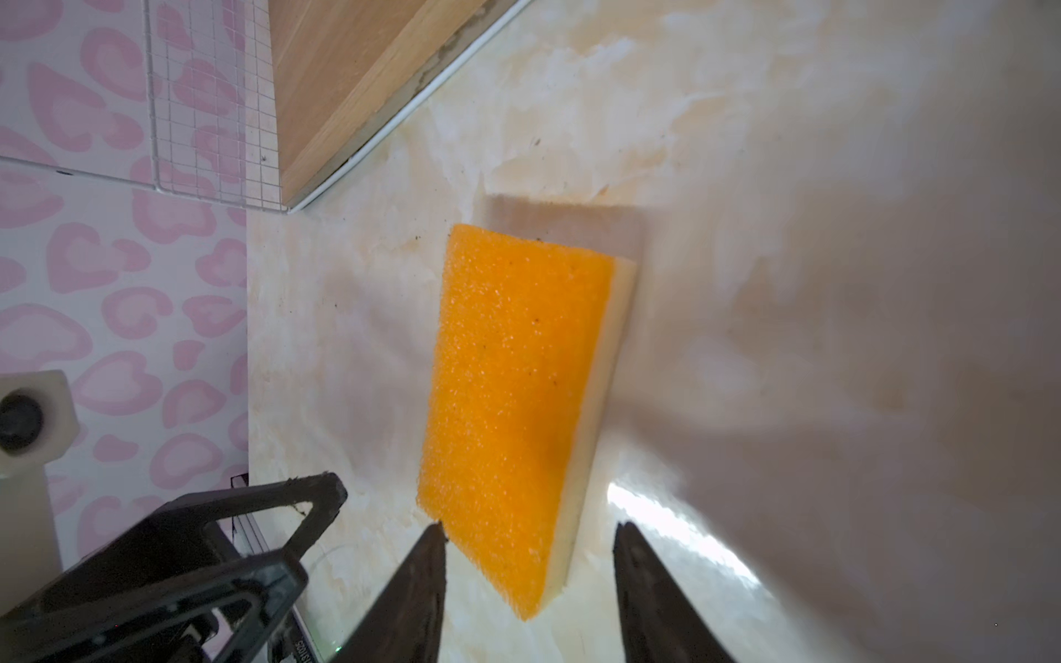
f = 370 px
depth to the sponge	114 millimetres
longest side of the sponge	112 millimetres
